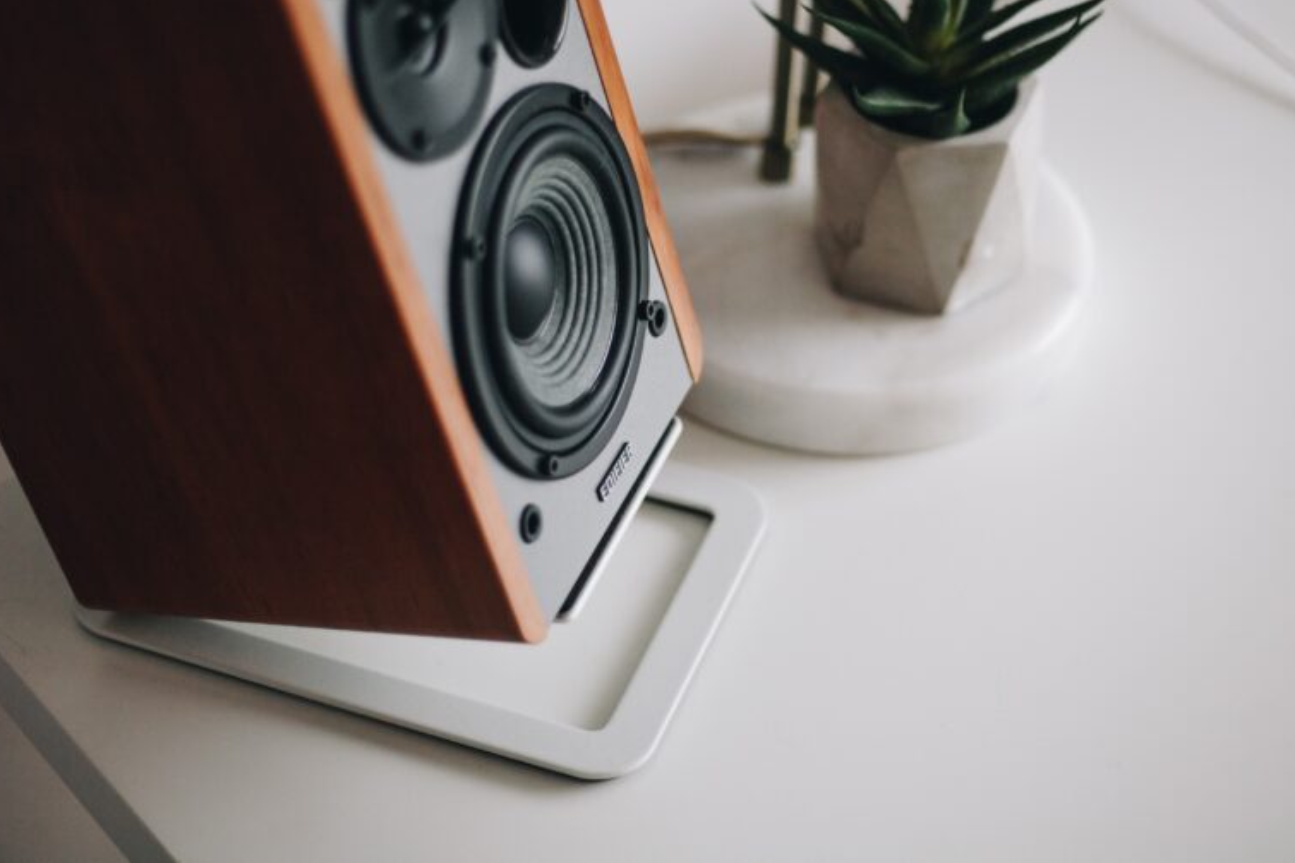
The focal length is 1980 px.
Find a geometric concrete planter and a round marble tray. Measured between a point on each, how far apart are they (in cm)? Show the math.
Geometric concrete planter: pixel (927, 205), depth ≈ 73.0 cm
Round marble tray: pixel (841, 340), depth ≈ 75.8 cm
Gap in the image plane ≈ 5.9 cm
Depth gap = 75.8 − 73.0 = 2.8 cm
Distance = √(gap in the image plane² + depth gap²) = √(5.9² + 2.8²) = 6.5 cm
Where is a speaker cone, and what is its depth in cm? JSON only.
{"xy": [551, 280], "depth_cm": 61.2}
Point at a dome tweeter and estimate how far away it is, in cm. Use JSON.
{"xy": [422, 26], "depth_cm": 53.8}
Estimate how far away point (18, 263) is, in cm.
56.7
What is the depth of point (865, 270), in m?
0.764
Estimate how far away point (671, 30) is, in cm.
93.5
